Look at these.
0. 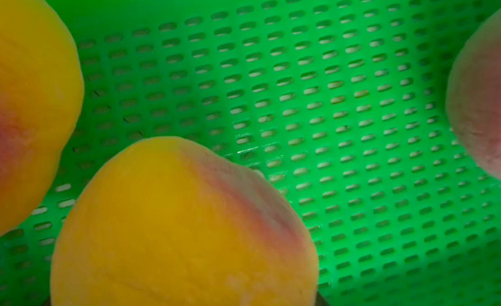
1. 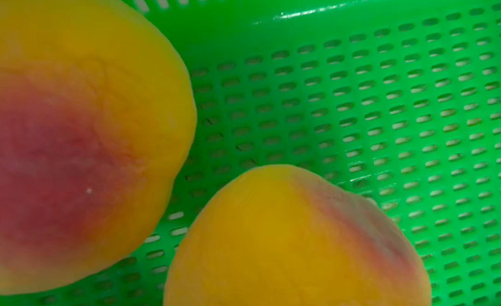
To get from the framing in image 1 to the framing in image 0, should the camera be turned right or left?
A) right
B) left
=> A) right
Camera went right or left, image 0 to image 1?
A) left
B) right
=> A) left
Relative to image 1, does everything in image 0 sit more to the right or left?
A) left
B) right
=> A) left
